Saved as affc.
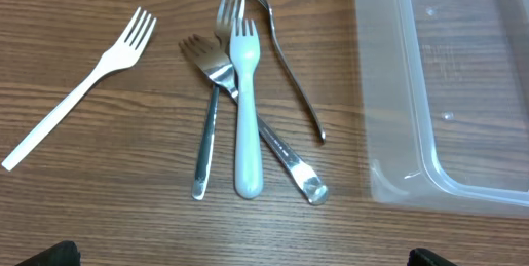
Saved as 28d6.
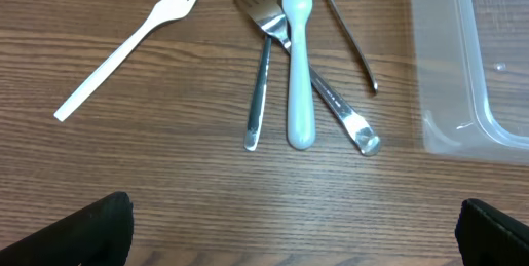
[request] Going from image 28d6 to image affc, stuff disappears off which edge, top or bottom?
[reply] bottom
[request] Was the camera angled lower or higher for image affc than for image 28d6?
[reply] higher
